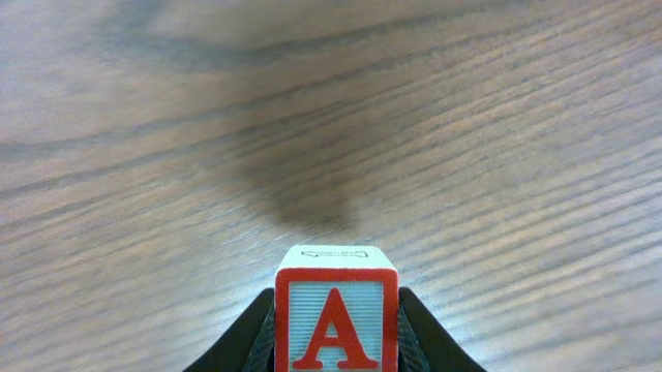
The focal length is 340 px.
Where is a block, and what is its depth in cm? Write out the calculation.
Location: (336, 279)
Endpoints: (275, 308), (397, 308)
Size in pixels = 397 - 275 = 122 px
Physical size ~ 2.9 cm
Depth = focal length * physical size / size in pixels = 340 * 2.9 / 122 = 8.1 cm
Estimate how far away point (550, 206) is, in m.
0.142
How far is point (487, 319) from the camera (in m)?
0.145
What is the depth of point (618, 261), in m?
0.144
